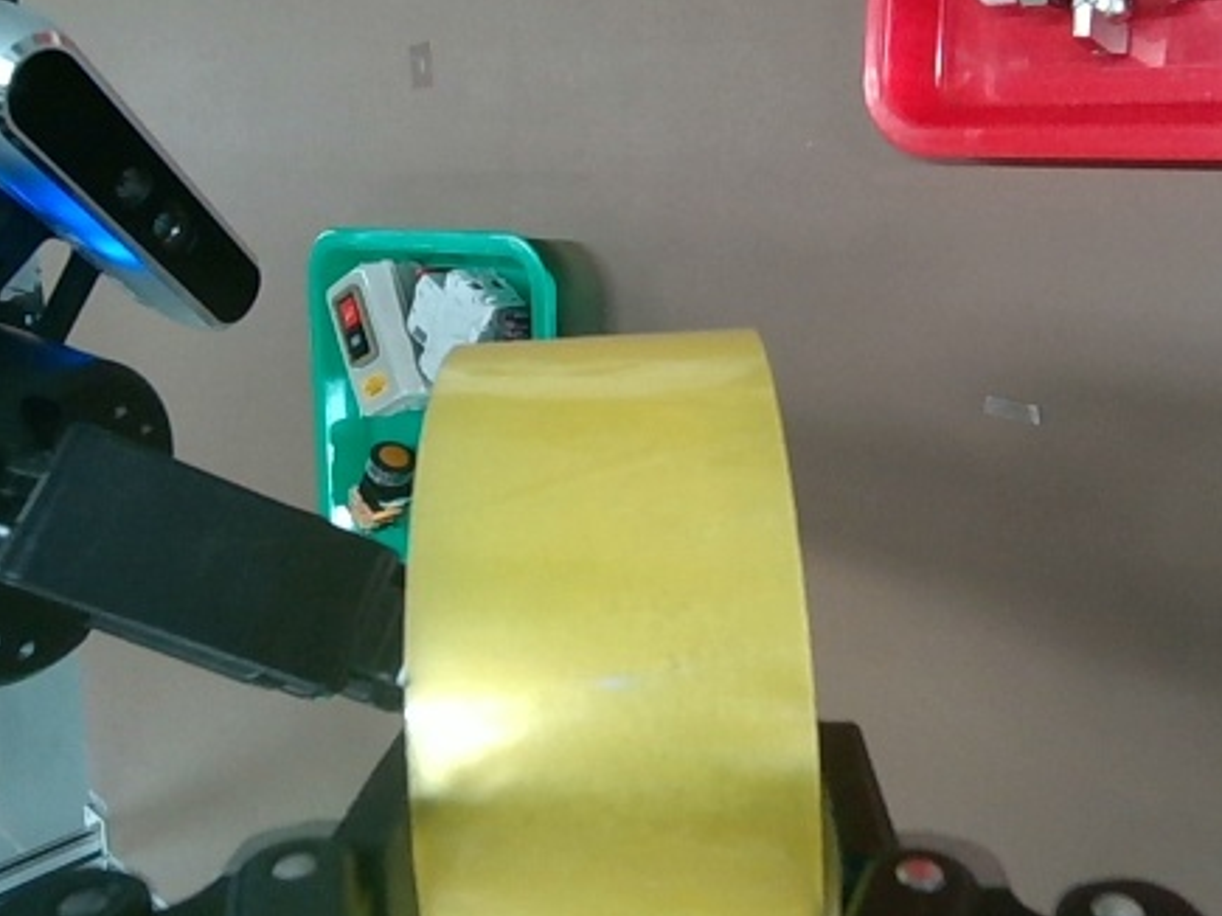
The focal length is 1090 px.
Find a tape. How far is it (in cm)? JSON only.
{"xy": [611, 602], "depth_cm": 13.9}
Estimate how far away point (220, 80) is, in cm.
92.2
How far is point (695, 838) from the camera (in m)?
0.135
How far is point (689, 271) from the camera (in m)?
0.630
